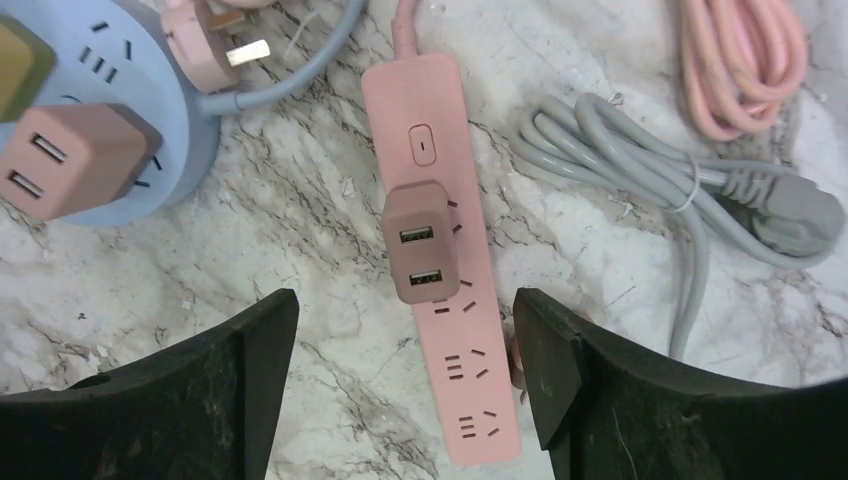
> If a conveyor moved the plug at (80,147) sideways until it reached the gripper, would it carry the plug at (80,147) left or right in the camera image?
Right.
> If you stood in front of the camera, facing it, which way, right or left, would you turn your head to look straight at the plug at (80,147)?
Right.
